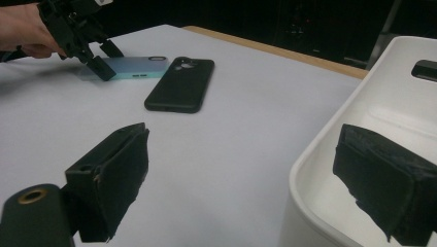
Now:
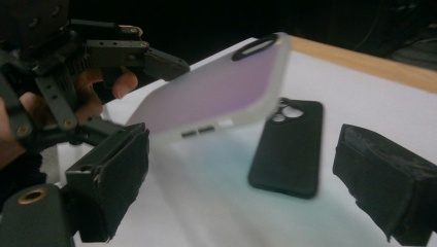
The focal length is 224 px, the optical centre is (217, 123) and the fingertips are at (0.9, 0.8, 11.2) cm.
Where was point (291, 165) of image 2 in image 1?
[182, 93]
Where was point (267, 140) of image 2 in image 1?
[166, 79]
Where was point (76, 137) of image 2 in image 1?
out of view
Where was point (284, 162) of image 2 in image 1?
[177, 91]
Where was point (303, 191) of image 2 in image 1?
[188, 107]
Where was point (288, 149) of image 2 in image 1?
[181, 84]
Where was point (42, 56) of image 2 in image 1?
out of view
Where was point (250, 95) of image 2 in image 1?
out of view
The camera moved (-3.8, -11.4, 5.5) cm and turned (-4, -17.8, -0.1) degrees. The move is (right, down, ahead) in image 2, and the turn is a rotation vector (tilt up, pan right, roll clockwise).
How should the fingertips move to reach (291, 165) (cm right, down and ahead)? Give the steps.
Same point in image 1: (182, 93)
Lens distortion: small
Without the rotation = (182, 93) rotated by (4, 17.8, 0.1) degrees = (252, 77)
Disparity in y = 77 − 165 = -88 px
Pixels from centre = 77 − 123 = -46 px
Depth = (focal length × move down − pixels from centre × move ahead) ÷ disparity = (224 × (-11.4) − (-46) × 5.5) ÷ (-88) = (-2553.6 − (-253)) ÷ (-88) = -2300.6 ÷ (-88) = 26.1 cm
Right of the camera = (x − centre x) × depth ÷ focal length = (291 − 217) × 26.1 ÷ 224 = 8.6 cm
Down from the camera = (y − centre y) × depth ÷ focal length = (165 − 123) × 26.1 ÷ 224 = 4.9 cm
From the fingertips = (right, down, depth) − fingertips = (8.6, 4.9, 26.1) − (0.9, 0.8, 11.2) = (7.7, 4.1, 14.9) cm
Between the fingers? no
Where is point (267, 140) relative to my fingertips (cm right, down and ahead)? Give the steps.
Same point in image 1: (166, 79)
Lens distortion: small
Without the rotation = (166, 79) rotated by (4, 17.8, 0.1) degrees = (236, 63)
Disparity in y = 63 − 140 = -77 px
Pixels from centre = 63 − 123 = -60 px
Depth = (focal length × move down − pixels from centre × move ahead) ÷ disparity = (224 × (-11.4) − (-60) × 5.5) ÷ (-77) = (-2553.6 − (-330)) ÷ (-77) = -2223.6 ÷ (-77) = 28.9 cm
Right of the camera = (x − centre x) × depth ÷ focal length = (267 − 217) × 28.9 ÷ 224 = 6.5 cm
Down from the camera = (y − centre y) × depth ÷ focal length = (140 − 123) × 28.9 ÷ 224 = 2.2 cm
From the fingertips = (right, down, depth) − fingertips = (6.5, 2.2, 28.9) − (0.9, 0.8, 11.2) = (5.6, 1.4, 17.7) cm
Between the fingers? no
